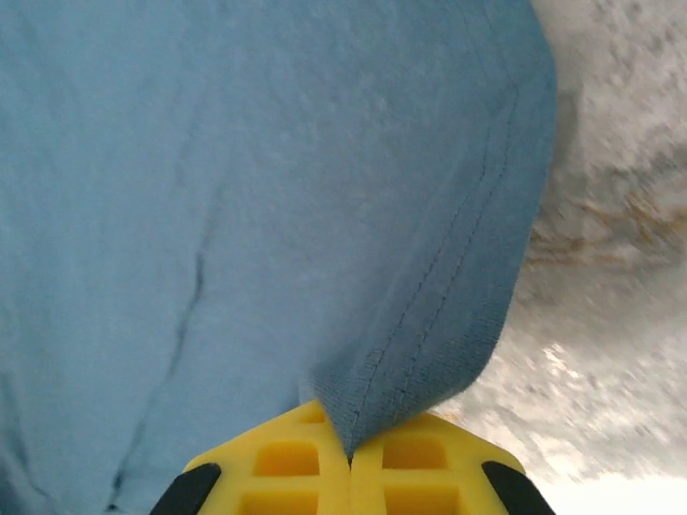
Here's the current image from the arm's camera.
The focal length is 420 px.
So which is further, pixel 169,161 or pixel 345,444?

Pixel 169,161.

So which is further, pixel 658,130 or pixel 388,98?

Pixel 388,98.

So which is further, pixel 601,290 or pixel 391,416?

Pixel 601,290.

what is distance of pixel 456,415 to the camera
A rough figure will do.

0.15 m.

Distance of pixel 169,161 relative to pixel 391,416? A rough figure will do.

0.21 m.

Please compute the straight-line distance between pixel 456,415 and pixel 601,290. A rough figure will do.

0.07 m.

